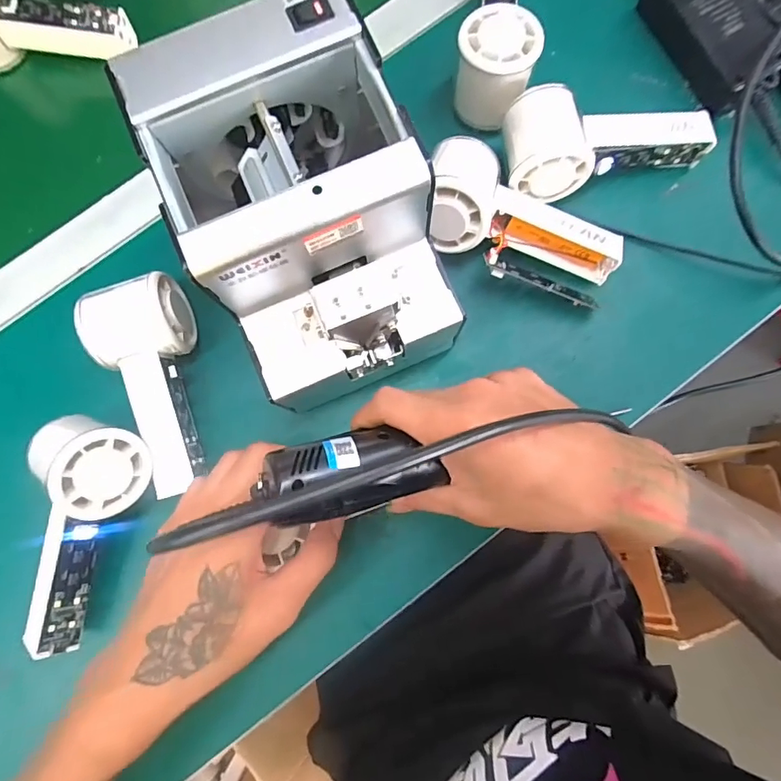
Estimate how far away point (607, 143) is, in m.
0.324
